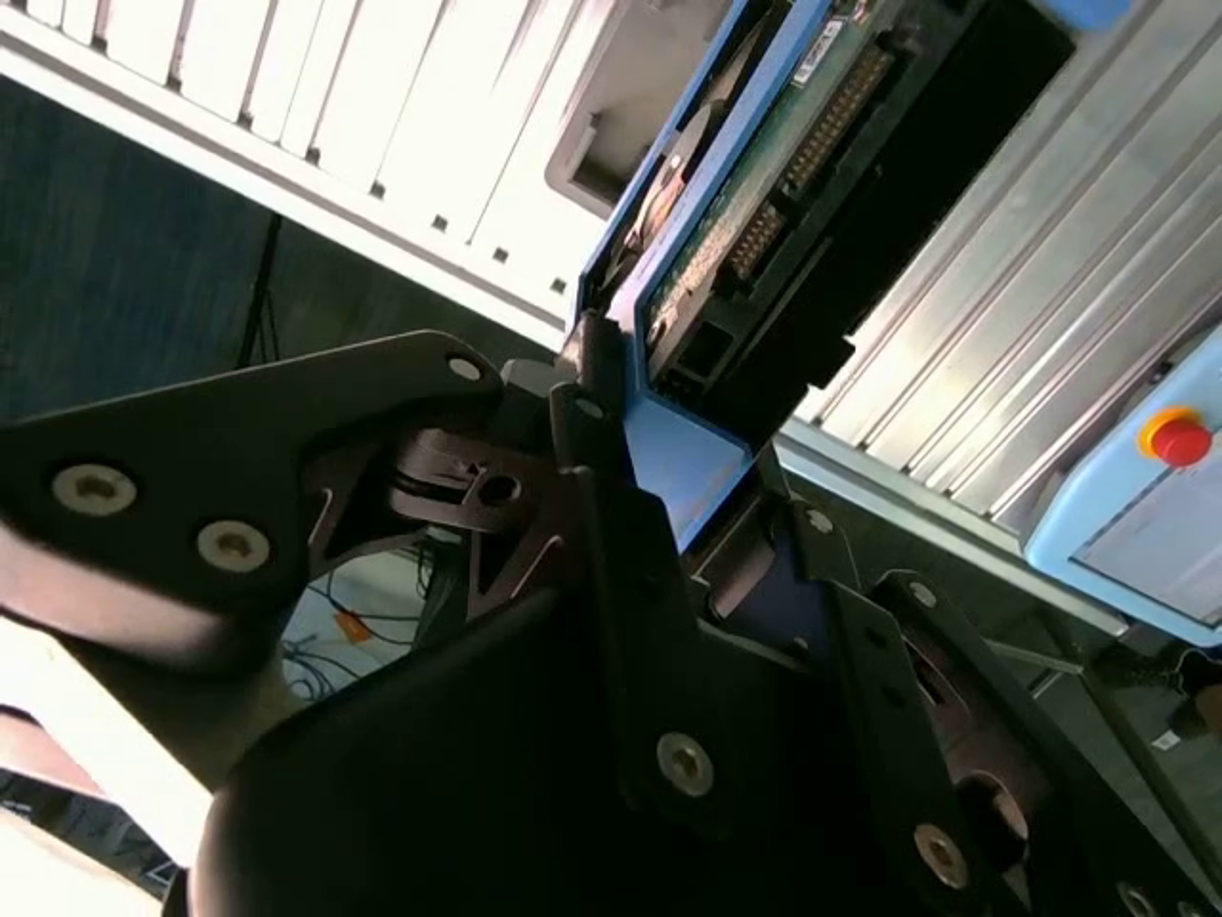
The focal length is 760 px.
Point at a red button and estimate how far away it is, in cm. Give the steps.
Position in the image: (1180, 440)
Endpoints: (1164, 424), (1199, 460)
Span in the image = sqrt((1199 - 1164)**2 + (460 - 424)**2) = 50 px
Actual span ~ 3.0 cm
Depth = focal length * actual span / span in the image = 760 * 3.0 / 50 = 45.6 cm
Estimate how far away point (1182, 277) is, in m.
0.459
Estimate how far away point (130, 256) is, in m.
1.289
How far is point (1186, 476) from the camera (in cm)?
49.3
